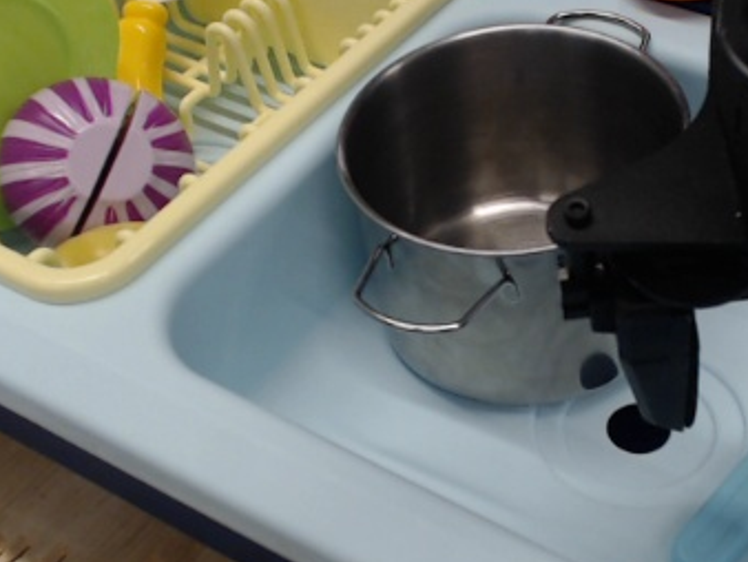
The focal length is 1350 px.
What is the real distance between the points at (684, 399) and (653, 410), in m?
0.007
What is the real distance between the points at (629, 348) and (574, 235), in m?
0.03
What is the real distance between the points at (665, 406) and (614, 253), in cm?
4.3
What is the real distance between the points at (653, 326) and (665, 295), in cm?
0.6
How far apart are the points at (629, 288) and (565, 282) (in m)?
0.01
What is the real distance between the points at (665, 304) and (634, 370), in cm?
2.0
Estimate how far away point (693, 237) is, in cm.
25.3
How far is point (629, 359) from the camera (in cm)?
27.5
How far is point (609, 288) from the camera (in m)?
0.27
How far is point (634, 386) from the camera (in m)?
0.29
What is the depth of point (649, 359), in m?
0.27
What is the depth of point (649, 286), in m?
0.27
